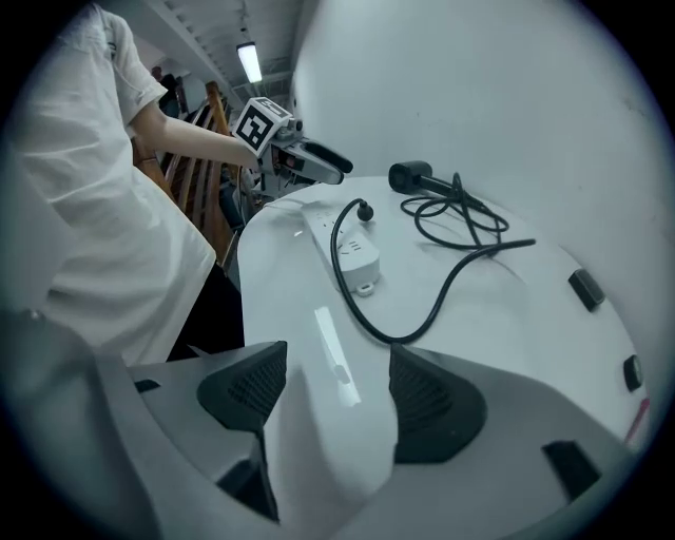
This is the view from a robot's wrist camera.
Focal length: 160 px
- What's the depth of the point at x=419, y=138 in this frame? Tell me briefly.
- 0.428 meters from the camera.
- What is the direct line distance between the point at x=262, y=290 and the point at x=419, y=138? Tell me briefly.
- roughly 0.654 meters
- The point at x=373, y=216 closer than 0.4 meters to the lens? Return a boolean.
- True
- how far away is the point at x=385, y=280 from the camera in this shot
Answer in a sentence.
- It's about 0.168 meters away.
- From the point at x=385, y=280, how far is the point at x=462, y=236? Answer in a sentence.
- The distance is about 0.155 meters.
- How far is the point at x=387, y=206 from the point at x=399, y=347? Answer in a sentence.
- It's about 0.295 meters.
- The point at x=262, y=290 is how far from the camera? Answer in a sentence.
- I'd say 0.179 meters.
